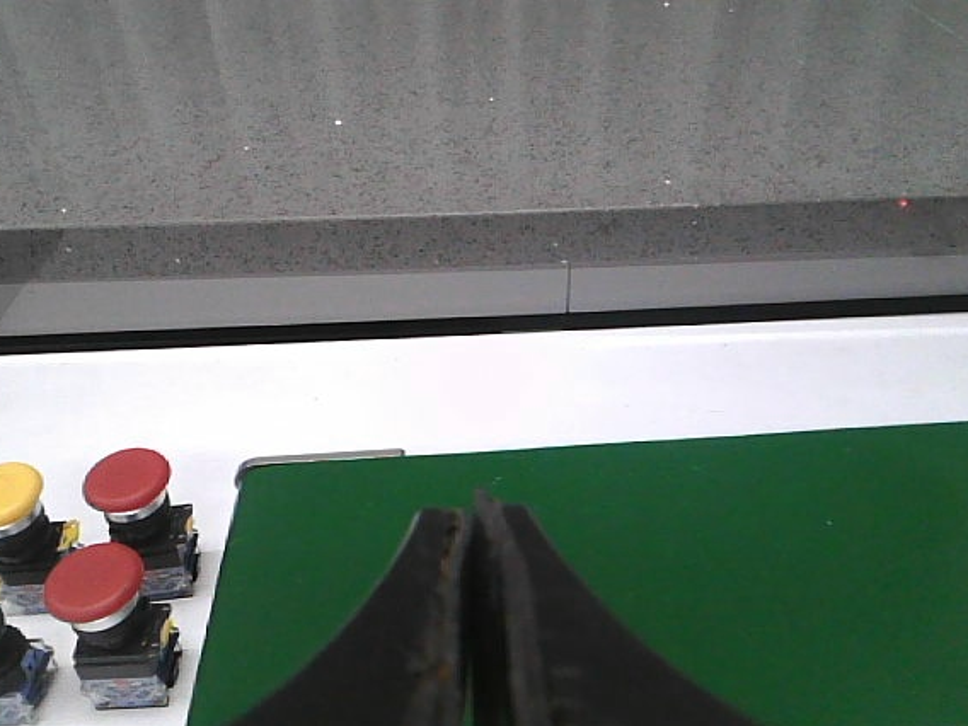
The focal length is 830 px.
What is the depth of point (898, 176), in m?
0.546
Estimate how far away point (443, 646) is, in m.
0.078
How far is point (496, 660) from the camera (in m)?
0.094
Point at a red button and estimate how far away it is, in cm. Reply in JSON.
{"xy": [126, 479], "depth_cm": 38.3}
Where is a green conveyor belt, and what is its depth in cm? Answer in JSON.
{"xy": [818, 573], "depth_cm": 34.0}
